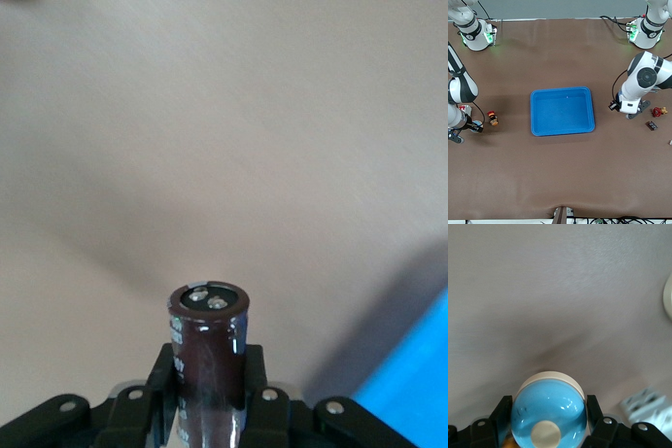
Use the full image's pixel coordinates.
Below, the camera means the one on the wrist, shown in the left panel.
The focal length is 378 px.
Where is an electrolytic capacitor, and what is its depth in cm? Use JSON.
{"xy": [206, 373], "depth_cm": 13.0}
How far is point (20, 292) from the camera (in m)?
0.25
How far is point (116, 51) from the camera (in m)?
0.21
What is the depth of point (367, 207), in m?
0.23
